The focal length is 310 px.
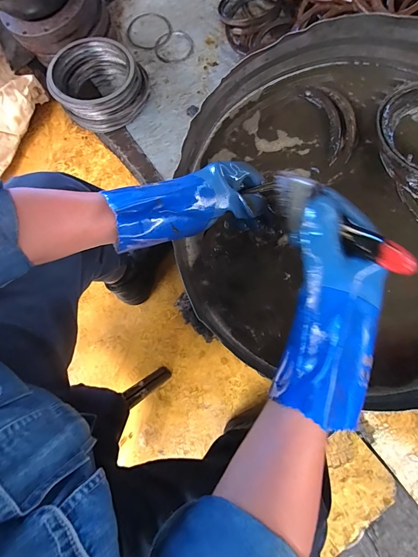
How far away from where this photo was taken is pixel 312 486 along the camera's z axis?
0.27 meters

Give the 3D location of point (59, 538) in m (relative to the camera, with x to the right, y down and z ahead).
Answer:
(-0.088, 0.155, 0.211)

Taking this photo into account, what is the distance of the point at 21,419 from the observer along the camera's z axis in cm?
26.2

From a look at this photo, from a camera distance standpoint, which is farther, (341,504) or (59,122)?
(59,122)

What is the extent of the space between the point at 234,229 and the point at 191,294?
123mm

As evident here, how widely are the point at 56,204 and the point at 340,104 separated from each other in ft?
1.55

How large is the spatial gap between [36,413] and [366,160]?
1.820 feet

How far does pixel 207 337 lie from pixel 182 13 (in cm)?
97.6

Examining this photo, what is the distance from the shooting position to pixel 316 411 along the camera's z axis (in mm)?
254

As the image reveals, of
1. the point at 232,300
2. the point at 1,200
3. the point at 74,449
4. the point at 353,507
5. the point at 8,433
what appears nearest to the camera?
the point at 8,433

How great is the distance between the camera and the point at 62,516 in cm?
22.0

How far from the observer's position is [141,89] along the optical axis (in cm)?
78.5

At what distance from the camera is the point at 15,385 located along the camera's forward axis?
0.31m

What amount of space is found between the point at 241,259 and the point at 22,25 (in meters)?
0.82

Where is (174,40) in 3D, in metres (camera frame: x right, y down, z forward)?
(-0.102, -0.720, 0.872)

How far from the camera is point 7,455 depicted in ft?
0.78

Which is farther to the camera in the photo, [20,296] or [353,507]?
[353,507]

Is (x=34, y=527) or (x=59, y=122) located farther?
(x=59, y=122)

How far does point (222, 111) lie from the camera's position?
49.7cm

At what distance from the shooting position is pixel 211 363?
77.3 centimetres

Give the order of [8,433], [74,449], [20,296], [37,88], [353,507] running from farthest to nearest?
[37,88] → [353,507] → [20,296] → [74,449] → [8,433]

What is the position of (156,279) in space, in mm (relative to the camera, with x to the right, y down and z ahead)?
(-131, -3, 815)

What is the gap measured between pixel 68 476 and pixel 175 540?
102 mm
